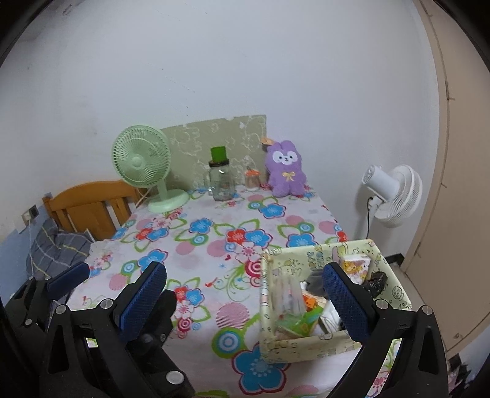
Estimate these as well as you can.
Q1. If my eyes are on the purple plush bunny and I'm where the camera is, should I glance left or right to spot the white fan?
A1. right

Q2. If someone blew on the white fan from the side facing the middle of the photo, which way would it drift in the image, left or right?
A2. right

